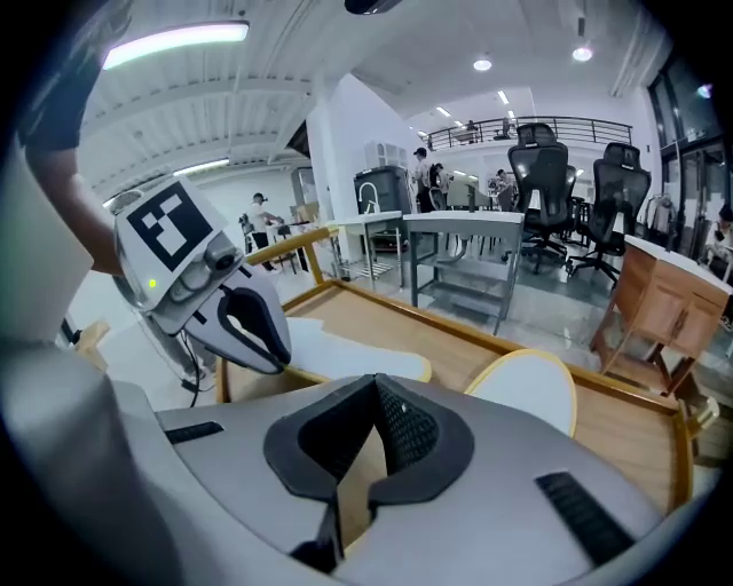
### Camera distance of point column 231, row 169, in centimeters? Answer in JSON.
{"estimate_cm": 305.3}

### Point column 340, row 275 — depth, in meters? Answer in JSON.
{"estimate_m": 2.139}

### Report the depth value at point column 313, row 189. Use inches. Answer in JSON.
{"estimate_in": 122.9}

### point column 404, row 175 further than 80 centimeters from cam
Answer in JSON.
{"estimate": true}

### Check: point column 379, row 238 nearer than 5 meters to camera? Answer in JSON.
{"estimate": true}

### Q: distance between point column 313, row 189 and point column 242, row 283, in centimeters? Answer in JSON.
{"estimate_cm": 381.5}

